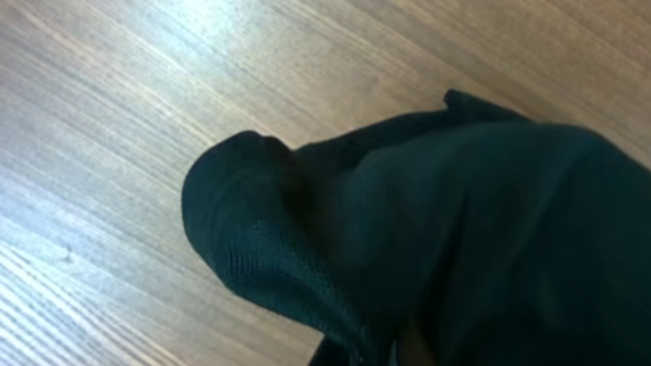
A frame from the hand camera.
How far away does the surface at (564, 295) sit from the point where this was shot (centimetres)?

30.2

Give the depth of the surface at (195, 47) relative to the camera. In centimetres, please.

32.0

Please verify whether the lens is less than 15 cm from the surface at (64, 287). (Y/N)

N

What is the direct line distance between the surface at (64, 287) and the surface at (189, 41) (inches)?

6.9

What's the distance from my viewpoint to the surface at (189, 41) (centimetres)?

32.0

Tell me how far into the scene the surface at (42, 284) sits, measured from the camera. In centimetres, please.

34.4

